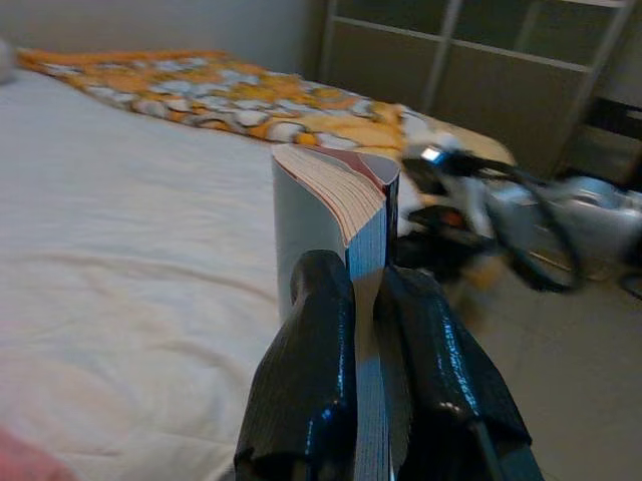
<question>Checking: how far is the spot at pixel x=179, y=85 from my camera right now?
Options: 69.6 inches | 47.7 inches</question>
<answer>47.7 inches</answer>
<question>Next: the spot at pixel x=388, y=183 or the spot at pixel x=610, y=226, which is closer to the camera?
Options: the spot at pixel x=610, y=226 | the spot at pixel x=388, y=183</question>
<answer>the spot at pixel x=388, y=183</answer>
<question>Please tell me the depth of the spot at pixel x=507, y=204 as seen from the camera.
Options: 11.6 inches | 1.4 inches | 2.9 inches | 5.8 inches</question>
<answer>11.6 inches</answer>
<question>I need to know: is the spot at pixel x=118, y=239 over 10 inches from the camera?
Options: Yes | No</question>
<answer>Yes</answer>
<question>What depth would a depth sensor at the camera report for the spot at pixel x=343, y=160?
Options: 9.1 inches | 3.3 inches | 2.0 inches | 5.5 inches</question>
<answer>5.5 inches</answer>
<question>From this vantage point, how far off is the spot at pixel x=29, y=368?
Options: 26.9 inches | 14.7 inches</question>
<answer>14.7 inches</answer>
